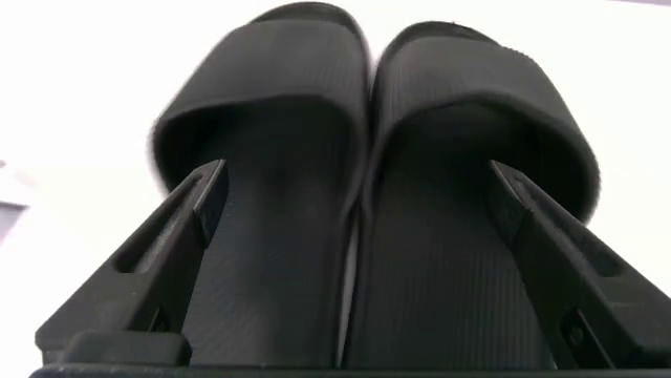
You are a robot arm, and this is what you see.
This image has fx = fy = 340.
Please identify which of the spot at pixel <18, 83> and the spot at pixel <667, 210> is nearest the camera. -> spot at pixel <667, 210>
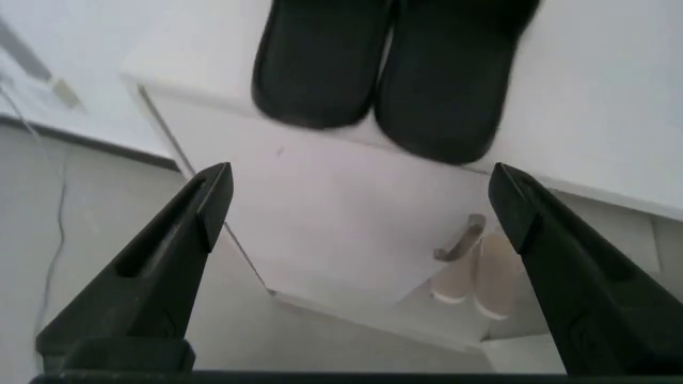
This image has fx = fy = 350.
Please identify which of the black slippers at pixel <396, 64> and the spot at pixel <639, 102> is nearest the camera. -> black slippers at pixel <396, 64>
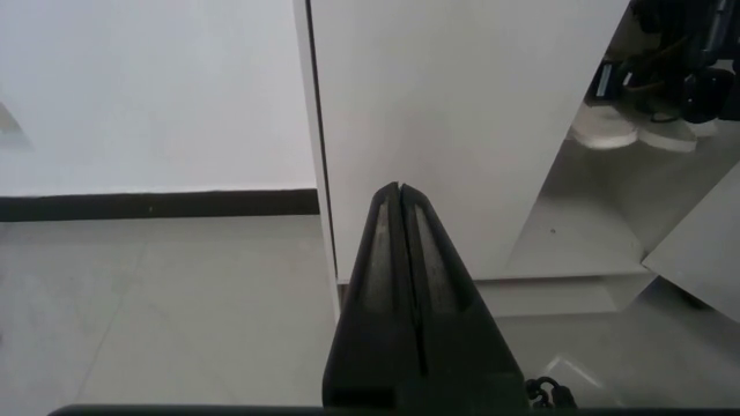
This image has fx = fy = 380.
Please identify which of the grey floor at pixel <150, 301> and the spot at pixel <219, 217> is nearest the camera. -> grey floor at pixel <150, 301>
